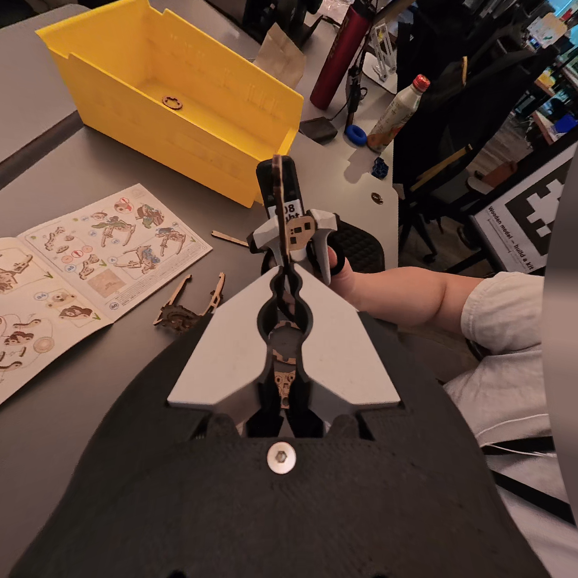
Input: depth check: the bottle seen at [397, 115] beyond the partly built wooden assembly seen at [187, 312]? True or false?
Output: True
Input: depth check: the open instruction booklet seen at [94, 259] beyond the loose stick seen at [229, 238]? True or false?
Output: False
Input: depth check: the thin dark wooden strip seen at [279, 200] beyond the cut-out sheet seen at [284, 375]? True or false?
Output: False
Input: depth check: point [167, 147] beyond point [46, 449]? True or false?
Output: True
